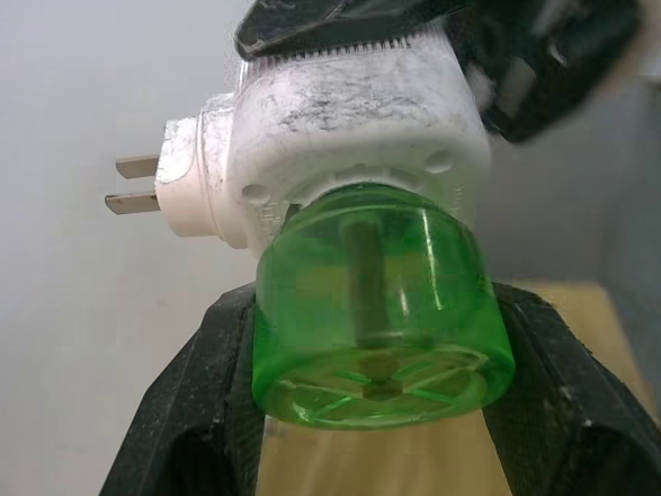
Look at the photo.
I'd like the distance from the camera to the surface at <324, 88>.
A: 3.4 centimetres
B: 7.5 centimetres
B

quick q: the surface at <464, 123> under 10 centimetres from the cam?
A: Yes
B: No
A

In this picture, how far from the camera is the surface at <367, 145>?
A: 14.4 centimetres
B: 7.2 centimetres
B

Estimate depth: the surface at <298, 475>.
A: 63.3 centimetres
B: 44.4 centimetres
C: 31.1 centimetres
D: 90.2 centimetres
C

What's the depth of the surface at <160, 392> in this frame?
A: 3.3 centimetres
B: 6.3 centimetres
B

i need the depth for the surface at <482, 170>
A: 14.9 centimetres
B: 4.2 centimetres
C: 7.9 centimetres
C

